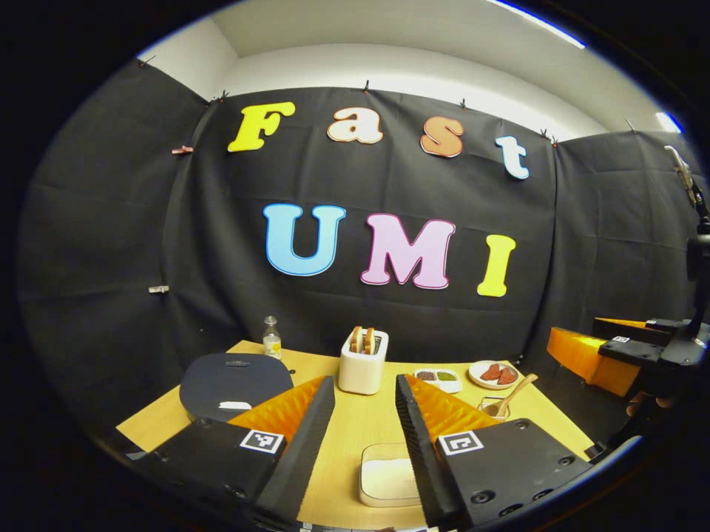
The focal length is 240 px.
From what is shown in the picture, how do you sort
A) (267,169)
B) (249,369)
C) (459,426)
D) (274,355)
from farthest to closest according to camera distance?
(267,169) → (274,355) → (249,369) → (459,426)

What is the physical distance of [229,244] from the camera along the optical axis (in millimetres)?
915

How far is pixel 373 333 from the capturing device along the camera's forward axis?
0.684m

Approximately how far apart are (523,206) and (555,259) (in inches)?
12.97

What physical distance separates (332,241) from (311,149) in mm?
468

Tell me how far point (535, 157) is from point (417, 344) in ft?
3.954

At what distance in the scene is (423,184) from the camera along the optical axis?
0.886m

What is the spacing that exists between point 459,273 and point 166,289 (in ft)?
4.289

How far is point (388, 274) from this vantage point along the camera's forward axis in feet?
3.030

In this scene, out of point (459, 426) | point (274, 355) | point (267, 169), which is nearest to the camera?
point (459, 426)

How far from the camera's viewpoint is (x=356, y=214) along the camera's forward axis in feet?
2.983

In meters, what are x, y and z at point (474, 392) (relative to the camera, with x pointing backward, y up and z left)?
(-0.594, -0.470, -0.383)

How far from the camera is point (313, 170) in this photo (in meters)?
0.900

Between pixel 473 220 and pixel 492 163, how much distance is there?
1.120 feet

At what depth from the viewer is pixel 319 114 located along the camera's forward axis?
86.9 centimetres

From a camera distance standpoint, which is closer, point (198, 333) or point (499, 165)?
point (499, 165)

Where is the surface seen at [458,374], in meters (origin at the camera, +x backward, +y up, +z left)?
(-0.735, -0.460, -0.382)

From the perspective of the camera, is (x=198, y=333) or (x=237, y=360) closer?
(x=237, y=360)

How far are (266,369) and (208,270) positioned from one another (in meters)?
0.693

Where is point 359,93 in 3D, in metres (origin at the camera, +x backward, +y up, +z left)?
(-0.856, 0.950, -0.006)

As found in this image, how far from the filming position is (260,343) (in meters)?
0.950

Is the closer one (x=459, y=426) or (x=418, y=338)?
(x=459, y=426)

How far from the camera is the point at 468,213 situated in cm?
88.8
